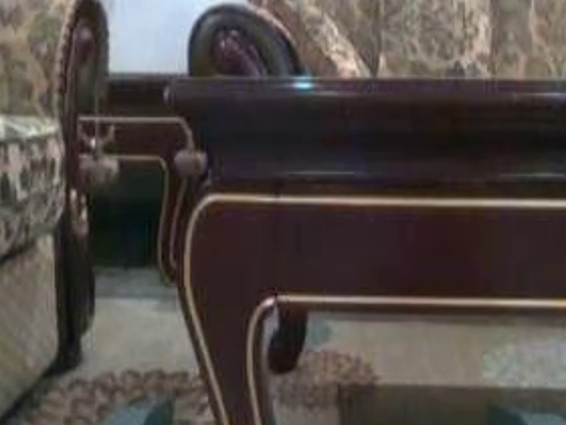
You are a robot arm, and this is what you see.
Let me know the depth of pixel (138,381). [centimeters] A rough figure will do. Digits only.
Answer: 143
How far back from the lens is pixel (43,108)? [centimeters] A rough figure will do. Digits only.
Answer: 135
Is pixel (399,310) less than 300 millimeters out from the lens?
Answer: No
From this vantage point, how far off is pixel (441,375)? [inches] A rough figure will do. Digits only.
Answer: 58
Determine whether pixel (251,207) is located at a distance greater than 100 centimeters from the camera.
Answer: No
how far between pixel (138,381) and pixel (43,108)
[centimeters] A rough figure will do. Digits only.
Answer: 48
